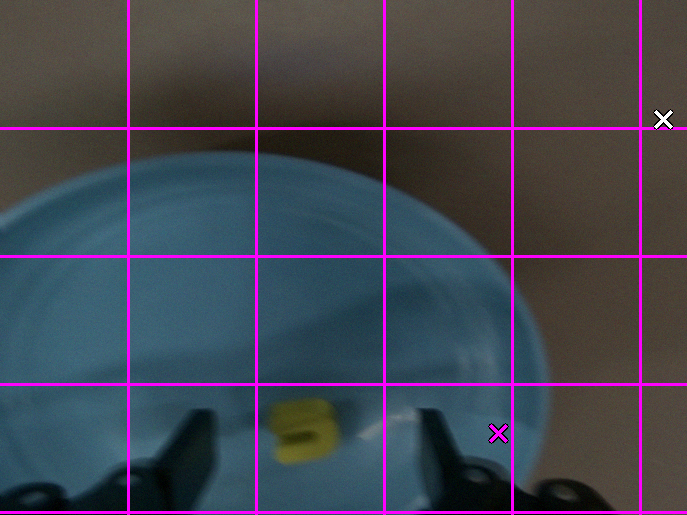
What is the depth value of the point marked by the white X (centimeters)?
As far as I can tell, the point marked by the white X is 13.7 cm from the camera.
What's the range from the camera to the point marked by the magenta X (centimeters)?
The camera sees the point marked by the magenta X at a depth of 16.2 cm.
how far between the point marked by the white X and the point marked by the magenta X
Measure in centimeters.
The distance from the point marked by the white X to the point marked by the magenta X is 11.9 cm.
